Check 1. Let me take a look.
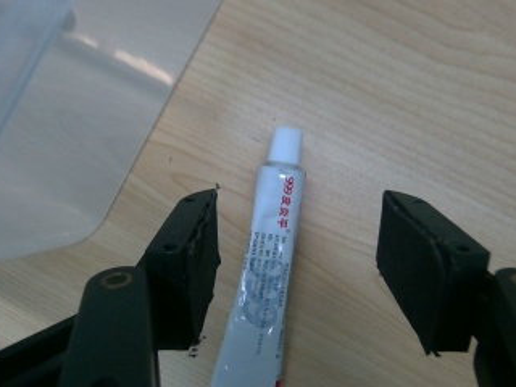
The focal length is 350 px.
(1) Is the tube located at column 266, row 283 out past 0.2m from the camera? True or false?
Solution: False.
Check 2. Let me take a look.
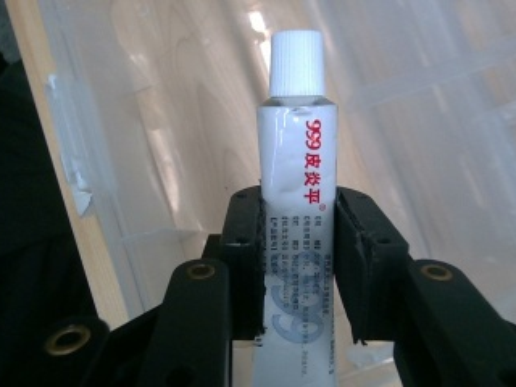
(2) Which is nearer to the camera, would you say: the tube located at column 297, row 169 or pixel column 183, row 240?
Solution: Closer: the tube located at column 297, row 169
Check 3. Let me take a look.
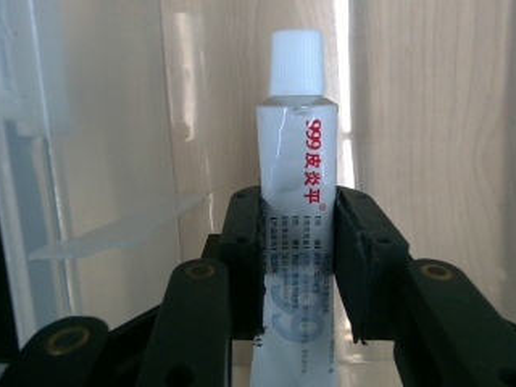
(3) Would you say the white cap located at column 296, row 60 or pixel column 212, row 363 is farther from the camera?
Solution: The white cap located at column 296, row 60 is more distant.
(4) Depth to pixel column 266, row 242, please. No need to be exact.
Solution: About 0.09m from the camera.
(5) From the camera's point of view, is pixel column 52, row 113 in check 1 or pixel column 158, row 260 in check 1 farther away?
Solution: Pixel column 52, row 113 in check 1 lies farther out.
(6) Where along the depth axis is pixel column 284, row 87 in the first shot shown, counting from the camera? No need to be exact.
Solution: Estimated at 0.17m.
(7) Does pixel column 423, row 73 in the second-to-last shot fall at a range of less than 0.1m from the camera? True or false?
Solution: False.
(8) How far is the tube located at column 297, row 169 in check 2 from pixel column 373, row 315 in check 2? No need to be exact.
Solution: ~0.04m
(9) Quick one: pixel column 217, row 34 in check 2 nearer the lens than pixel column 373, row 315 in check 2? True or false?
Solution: False.
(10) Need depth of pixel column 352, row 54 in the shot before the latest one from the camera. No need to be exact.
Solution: About 0.27m from the camera.
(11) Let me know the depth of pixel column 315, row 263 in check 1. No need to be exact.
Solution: Maybe 0.17m.
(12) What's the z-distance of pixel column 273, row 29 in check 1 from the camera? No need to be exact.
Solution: 0.17m from the camera.
